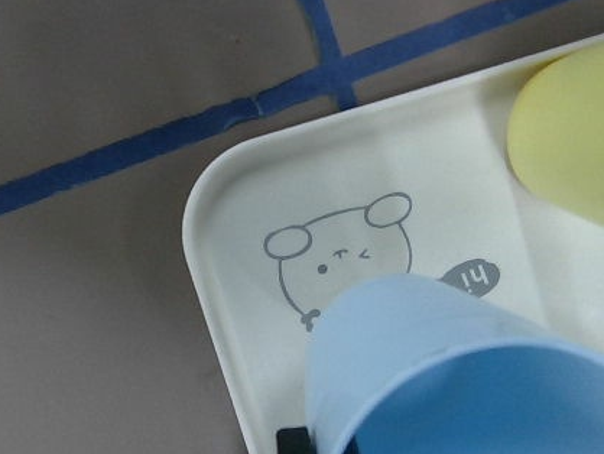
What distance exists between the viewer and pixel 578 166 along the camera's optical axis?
20.7 centimetres

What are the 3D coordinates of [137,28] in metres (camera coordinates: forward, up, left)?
(0.236, 0.071, 0.058)

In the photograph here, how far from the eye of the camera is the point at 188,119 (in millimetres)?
245

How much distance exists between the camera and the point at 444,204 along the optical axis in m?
0.266

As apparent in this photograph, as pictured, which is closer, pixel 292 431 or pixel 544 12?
pixel 292 431

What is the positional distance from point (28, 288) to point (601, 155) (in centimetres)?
19.5

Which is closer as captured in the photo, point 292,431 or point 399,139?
point 292,431

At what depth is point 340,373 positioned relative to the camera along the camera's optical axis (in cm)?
15.7

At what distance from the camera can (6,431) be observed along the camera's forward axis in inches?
9.69

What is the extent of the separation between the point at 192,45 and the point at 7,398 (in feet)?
0.485

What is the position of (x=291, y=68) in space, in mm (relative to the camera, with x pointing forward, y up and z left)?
(250, 59, 4)

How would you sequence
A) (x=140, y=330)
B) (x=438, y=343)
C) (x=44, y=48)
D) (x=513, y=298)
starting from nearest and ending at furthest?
(x=438, y=343), (x=44, y=48), (x=140, y=330), (x=513, y=298)

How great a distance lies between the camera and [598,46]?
22.2 cm

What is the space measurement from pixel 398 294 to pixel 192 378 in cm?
10.7

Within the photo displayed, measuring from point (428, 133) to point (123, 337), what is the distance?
5.51 inches

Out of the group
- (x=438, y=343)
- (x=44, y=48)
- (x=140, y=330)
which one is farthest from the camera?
(x=140, y=330)

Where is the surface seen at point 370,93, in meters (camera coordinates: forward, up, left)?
(0.257, 0.051, -0.026)

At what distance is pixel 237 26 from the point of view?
0.799 ft

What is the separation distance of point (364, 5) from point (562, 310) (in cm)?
14.7

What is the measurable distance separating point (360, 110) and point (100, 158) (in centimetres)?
9.7

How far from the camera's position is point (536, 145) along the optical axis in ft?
0.776

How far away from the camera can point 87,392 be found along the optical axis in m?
0.250
